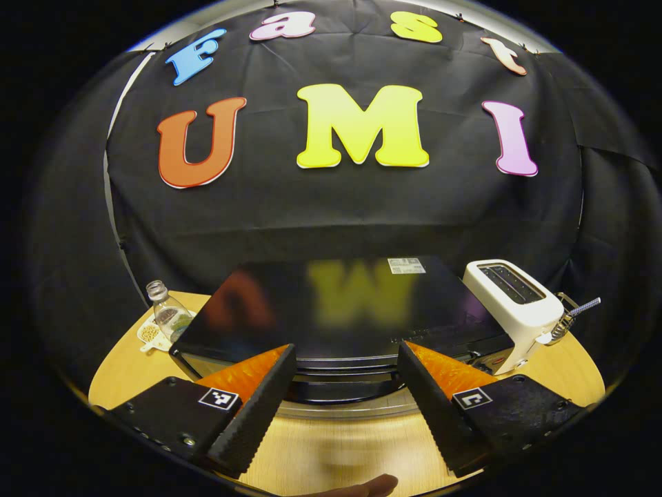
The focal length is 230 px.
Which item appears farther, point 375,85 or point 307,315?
point 375,85

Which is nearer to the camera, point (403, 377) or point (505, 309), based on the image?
point (403, 377)

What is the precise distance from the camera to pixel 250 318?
0.692 feet

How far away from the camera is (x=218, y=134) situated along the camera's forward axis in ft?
1.619

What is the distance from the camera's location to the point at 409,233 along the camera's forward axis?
0.570m

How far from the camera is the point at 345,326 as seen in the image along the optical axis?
195mm

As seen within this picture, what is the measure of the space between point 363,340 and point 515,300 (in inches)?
10.08

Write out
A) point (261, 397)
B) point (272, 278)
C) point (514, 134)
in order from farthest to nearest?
point (514, 134) > point (272, 278) > point (261, 397)

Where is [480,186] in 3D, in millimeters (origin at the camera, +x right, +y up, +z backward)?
(426, 209, -504)

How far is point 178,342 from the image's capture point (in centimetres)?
16.6

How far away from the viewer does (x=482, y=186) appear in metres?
0.505

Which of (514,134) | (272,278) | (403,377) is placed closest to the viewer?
(403,377)

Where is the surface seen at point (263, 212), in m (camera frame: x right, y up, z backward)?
(-0.188, 0.111, -0.581)

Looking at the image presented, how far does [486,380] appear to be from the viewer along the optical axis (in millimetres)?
69

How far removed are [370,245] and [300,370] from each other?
477 millimetres

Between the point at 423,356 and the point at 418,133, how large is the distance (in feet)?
1.998

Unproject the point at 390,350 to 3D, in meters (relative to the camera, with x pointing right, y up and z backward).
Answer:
(0.048, -0.096, -0.159)

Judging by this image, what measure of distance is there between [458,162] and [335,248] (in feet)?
1.473

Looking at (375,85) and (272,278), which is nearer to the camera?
(272,278)

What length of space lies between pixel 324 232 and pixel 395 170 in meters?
0.269

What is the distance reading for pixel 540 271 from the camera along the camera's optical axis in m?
0.580

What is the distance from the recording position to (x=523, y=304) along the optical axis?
0.732 feet

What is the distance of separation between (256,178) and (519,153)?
0.819 m
